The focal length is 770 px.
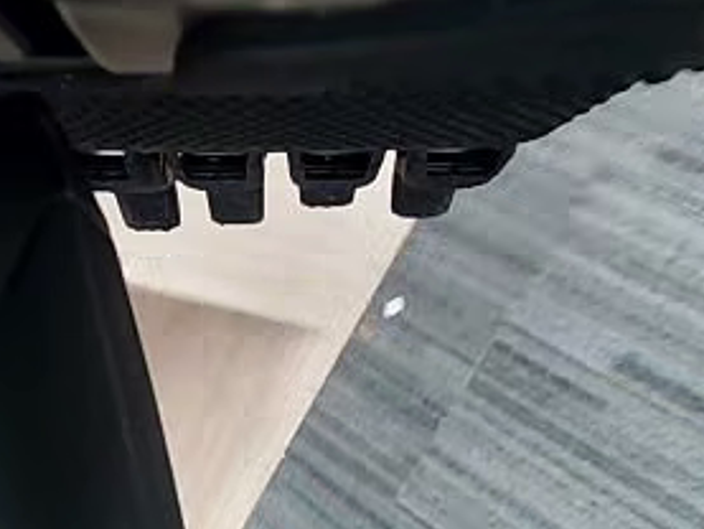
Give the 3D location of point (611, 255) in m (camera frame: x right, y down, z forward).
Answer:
(0.196, -0.005, 0.608)

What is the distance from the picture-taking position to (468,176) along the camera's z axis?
10.3cm

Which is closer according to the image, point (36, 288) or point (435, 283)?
point (36, 288)

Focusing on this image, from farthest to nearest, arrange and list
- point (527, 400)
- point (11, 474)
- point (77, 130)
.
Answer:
point (527, 400) > point (77, 130) > point (11, 474)

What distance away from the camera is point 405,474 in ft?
2.124

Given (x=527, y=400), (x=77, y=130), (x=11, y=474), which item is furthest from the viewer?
(x=527, y=400)

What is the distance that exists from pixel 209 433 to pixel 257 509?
0.299 feet

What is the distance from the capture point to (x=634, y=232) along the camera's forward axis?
1.979ft

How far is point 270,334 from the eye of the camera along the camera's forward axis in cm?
68.3

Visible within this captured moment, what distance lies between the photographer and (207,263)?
480mm

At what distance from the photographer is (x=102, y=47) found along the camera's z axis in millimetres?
58

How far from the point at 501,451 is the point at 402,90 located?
579 millimetres

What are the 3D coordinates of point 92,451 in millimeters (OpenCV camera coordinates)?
(-21, 15, 59)

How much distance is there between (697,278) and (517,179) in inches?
6.30

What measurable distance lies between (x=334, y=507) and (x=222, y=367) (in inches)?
6.49

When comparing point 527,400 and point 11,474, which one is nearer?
point 11,474

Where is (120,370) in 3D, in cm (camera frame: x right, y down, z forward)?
(-2.0, 0.9, 6.3)

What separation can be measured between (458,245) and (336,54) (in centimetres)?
61.1

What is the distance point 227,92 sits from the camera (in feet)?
0.223

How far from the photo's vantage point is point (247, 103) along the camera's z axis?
0.235 feet

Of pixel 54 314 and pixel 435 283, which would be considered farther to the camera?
pixel 435 283

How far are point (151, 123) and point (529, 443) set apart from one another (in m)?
0.576

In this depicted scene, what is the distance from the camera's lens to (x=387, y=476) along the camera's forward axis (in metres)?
0.654
